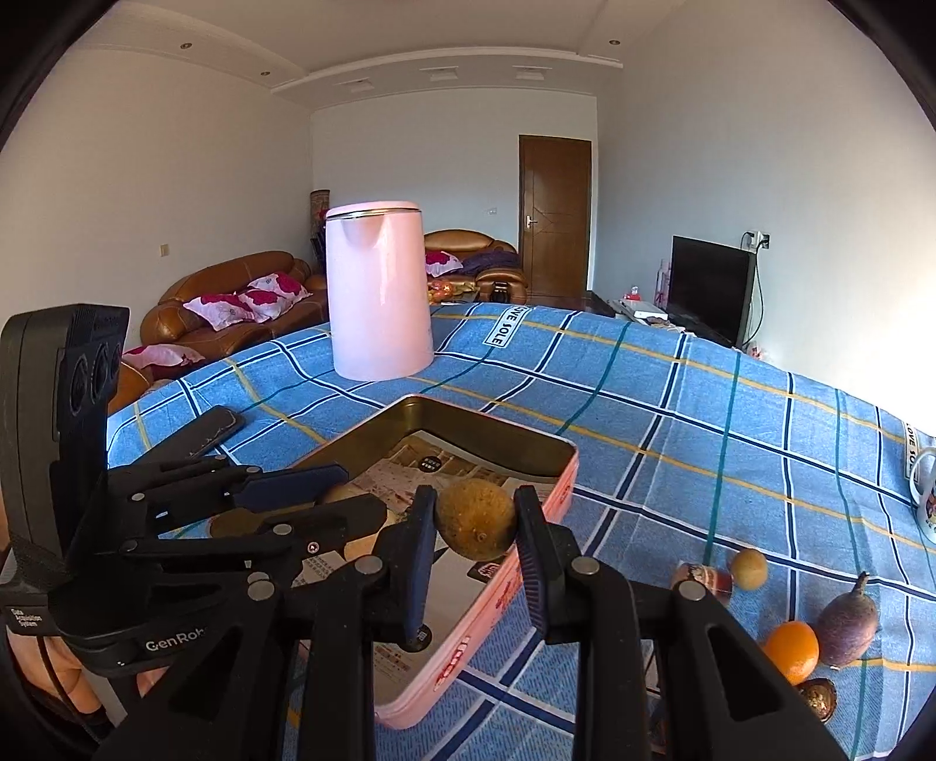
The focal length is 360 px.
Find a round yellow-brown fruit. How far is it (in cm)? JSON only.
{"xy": [477, 527], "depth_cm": 10.1}
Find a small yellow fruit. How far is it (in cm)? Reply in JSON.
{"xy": [749, 568], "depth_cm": 15.4}
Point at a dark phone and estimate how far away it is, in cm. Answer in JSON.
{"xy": [202, 434], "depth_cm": 30.4}
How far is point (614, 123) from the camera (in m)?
2.681
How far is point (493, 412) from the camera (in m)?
0.356
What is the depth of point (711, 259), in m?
1.372
